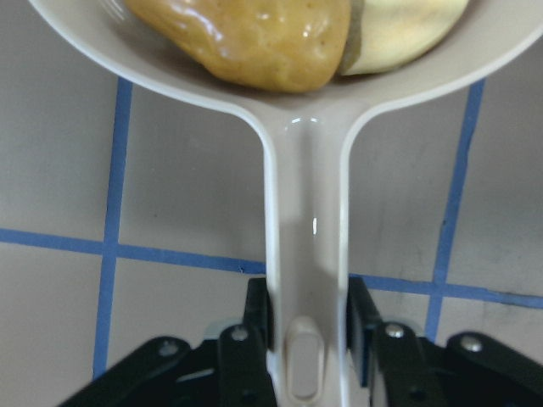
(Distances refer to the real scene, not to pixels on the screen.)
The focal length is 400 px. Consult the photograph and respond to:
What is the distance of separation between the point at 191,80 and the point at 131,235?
0.16m

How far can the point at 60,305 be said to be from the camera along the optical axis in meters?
0.28

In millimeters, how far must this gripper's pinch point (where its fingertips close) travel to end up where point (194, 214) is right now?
141

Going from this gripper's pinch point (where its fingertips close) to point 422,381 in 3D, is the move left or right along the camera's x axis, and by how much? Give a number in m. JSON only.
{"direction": "right", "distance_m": 0.018}

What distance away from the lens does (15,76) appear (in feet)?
0.86

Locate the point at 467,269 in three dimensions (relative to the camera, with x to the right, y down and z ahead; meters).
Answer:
(0.137, 0.049, 0.290)

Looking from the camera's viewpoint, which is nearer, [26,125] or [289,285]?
[289,285]

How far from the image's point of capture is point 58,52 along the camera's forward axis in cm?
26.2

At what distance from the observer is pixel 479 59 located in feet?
0.44

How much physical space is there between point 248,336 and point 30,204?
0.23m

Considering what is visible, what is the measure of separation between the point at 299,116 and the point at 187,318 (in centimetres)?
19.4

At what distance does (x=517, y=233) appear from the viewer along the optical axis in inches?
11.34

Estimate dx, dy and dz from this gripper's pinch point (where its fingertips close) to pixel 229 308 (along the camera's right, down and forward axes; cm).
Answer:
(-4.7, 3.8, 12.7)

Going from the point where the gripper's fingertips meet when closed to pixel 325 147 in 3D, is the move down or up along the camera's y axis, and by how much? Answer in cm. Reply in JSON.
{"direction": "up", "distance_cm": 5.9}

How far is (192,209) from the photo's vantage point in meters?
0.28

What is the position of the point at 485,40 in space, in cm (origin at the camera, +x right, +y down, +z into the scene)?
(7.6, -5.9, 14.5)

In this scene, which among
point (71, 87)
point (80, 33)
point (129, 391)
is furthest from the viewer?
point (71, 87)

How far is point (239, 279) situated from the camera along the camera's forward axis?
0.933 ft

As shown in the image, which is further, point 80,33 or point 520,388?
point 80,33

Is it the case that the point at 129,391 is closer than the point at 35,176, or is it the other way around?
the point at 129,391

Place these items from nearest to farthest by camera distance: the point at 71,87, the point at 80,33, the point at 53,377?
the point at 80,33 → the point at 71,87 → the point at 53,377

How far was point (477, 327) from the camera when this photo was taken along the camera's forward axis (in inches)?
11.62

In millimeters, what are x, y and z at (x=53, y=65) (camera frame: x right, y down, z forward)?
(-150, -91, 263)

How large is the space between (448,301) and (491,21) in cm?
20.3

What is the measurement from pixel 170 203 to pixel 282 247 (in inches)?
6.09

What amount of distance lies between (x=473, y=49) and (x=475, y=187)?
161mm

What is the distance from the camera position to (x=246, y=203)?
0.913ft
